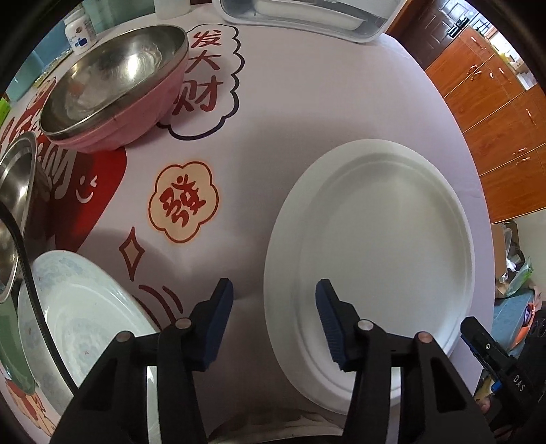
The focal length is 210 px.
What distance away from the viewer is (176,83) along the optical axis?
0.10m

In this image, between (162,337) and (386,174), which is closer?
(162,337)

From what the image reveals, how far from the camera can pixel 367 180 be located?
0.16 metres

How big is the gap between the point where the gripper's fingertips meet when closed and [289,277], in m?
0.01

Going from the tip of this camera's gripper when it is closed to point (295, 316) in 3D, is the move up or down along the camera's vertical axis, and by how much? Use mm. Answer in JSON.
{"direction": "down", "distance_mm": 19}

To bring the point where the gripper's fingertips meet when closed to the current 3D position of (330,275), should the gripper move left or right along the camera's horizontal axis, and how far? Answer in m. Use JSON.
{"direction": "right", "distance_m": 0.041}

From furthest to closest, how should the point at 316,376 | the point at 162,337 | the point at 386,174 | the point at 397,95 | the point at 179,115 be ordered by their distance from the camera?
the point at 397,95 > the point at 386,174 > the point at 179,115 > the point at 316,376 > the point at 162,337

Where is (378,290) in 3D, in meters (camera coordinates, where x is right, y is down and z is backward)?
(0.083, 0.046, -0.143)

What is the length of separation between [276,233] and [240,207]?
0.101 feet

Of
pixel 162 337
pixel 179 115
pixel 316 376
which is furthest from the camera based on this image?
pixel 179 115

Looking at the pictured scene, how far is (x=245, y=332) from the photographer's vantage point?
124mm

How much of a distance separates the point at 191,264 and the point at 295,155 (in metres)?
0.11

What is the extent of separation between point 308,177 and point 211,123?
0.289 feet

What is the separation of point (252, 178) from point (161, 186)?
66 mm

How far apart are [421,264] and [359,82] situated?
0.21 metres

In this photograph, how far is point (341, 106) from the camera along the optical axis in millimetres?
170

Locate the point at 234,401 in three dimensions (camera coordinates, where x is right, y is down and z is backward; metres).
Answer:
(-0.027, 0.122, -0.113)

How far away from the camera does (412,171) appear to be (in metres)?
0.16

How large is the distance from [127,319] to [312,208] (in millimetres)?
142

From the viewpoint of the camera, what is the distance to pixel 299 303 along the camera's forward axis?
0.433ft

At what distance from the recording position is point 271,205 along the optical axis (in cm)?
14.1

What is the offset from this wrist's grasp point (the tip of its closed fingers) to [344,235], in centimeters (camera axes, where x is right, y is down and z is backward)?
(5.3, -3.2, -1.5)

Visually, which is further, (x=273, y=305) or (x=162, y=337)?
(x=273, y=305)

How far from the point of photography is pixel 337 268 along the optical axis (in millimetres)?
141

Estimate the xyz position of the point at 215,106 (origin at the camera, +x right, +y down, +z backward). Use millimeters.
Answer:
(-47, -104, -149)

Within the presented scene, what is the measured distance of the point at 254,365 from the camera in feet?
0.40

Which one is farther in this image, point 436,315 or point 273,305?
point 436,315
